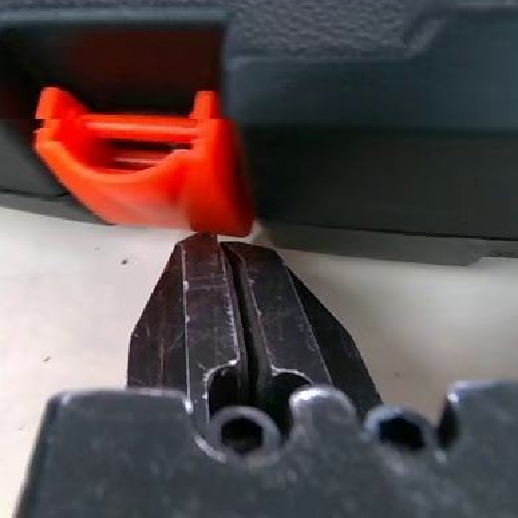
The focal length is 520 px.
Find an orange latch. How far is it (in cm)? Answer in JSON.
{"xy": [150, 170], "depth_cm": 6.9}
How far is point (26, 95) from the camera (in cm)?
7.1
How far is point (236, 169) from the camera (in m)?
0.07
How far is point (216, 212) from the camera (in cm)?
7.8
